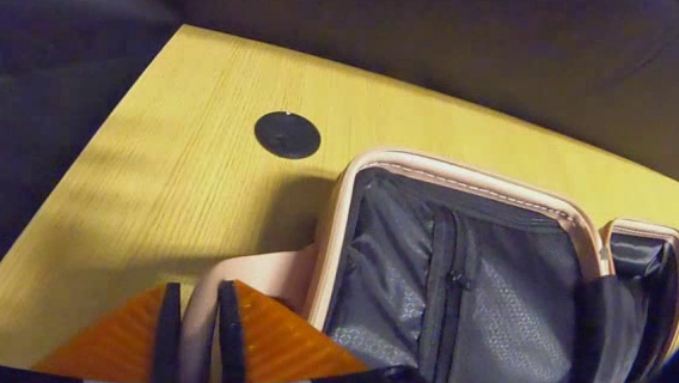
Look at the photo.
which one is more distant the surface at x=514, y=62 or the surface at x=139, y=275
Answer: surface at x=514, y=62
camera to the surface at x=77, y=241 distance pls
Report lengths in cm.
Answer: 19.1
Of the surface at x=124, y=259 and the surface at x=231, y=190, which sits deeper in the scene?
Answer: surface at x=231, y=190
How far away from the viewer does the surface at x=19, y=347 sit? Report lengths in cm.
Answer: 14.3
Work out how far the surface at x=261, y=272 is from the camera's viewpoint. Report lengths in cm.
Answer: 17.5
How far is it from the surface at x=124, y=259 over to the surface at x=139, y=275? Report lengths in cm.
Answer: 1.5
